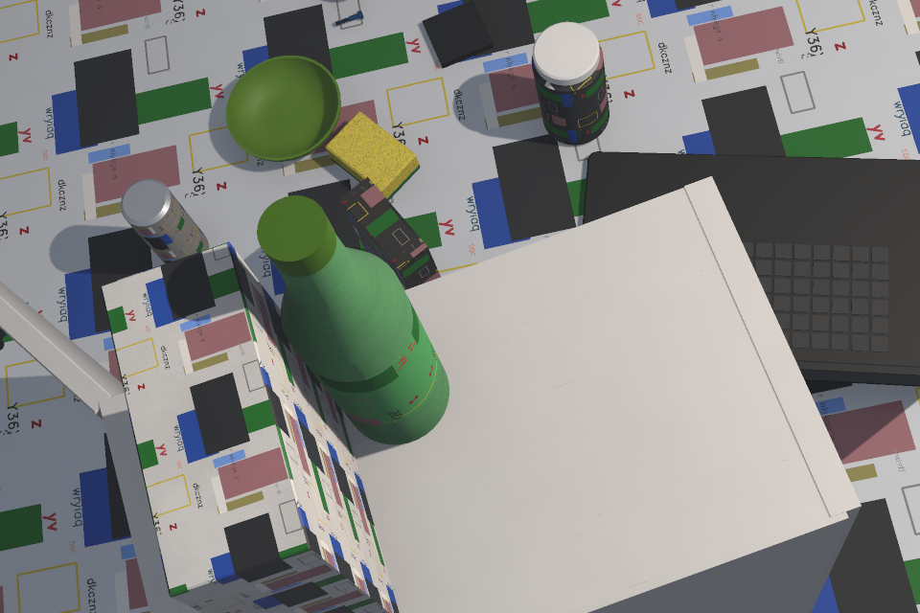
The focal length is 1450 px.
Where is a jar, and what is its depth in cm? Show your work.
Pixel: (570, 82)
Endpoints: (536, 87), (605, 79)
Apparent size = sqrt((605 - 536)**2 + (87 - 79)**2) = 69 px
Real size ~ 6.9 cm
Depth = focal length * real size / apparent size = 1450 * 6.9 / 69 = 145.0 cm
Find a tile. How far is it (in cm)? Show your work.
Pixel: (457, 34)
Endpoints: (432, 44), (483, 23)
Apparent size = sqrt((483 - 432)**2 + (44 - 23)**2) = 55 px
Real size ~ 6.1 cm
Depth = focal length * real size / apparent size = 1450 * 6.1 / 55 = 160.8 cm
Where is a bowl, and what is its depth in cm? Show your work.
Pixel: (284, 108)
Endpoints: (226, 108), (339, 108)
Apparent size = 339 - 226 = 113 px
Real size ~ 12.6 cm
Depth = focal length * real size / apparent size = 1450 * 12.6 / 113 = 161.7 cm
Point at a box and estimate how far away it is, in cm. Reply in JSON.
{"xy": [388, 235], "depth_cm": 136.2}
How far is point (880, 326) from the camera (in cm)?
143.1
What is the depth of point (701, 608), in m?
0.870
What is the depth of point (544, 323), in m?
0.818
